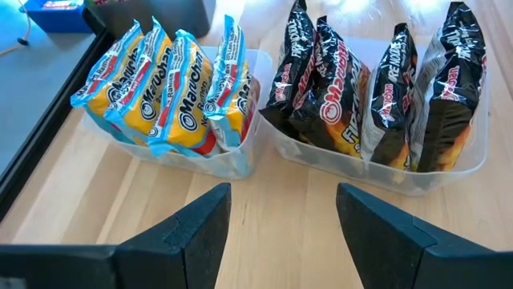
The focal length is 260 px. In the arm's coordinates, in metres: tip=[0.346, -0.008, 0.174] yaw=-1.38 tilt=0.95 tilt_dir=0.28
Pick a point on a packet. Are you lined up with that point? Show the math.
Packet: pixel (385, 127)
Where the gripper would land if it went straight down: (290, 267)
Gap right in the picture ≈ 0.079 m
Gap up in the picture ≈ 0.076 m
Picture right, in the arm's axes = (cos(yaw), sin(yaw)) = (cos(-1.38), sin(-1.38)) = (0.190, -0.982)
Picture up, in the arm's axes = (-sin(yaw), cos(yaw)) = (0.982, 0.190)
Move = gap right · picture right + gap up · picture up = 0.079 · (0.190, -0.982) + 0.076 · (0.982, 0.190) = (0.090, -0.063) m
New position = tip + move = (0.346, -0.008) + (0.090, -0.063) = (0.436, -0.071) m
Distance to move = √(0.090² + (-0.063)²) = 0.110 m
Lined up (within 0.02 m)? 0.110 ≥ 0.02, so no
